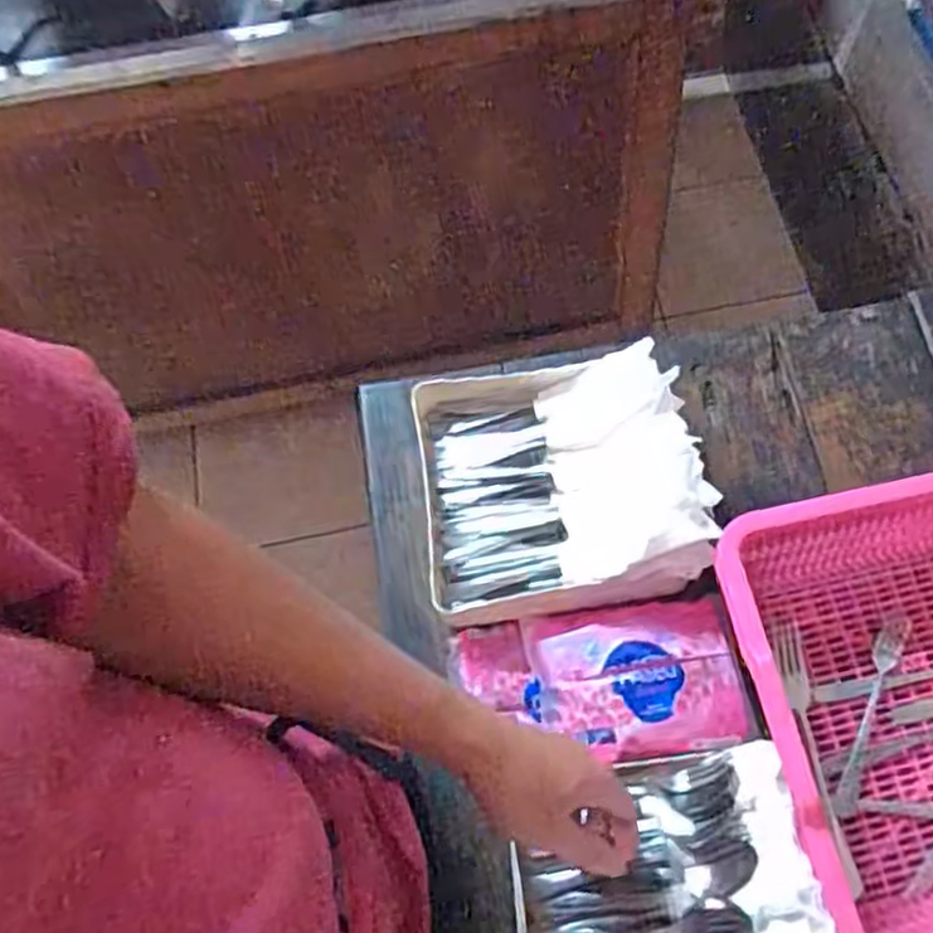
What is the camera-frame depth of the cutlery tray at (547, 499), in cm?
73.1
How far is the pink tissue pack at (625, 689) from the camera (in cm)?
68.1
